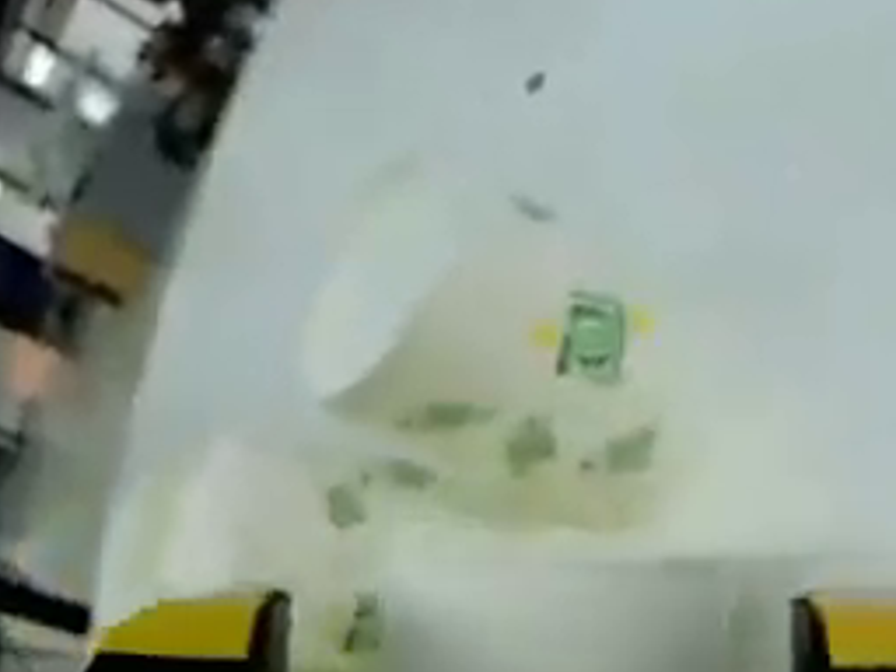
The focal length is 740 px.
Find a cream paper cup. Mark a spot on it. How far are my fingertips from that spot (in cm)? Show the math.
Where the fingertips would meet: pixel (595, 578), depth ≈ 12.8 cm
Cream paper cup: pixel (474, 334), depth ≈ 13.3 cm
Ahead = object depth - fingertip depth = 13.3 - 12.8 = 0.5 cm
Right of the fingertips ≈ -2.2 cm
Down from the fingertips ≈ -4.5 cm
Straight-line distance = √(ahead² + right² + down²) = √(0.5² + (-2.2)² + (-4.5)²) = 5.0 cm
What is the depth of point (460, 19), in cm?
40.2
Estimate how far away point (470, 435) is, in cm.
13.5
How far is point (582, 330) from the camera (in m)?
0.14
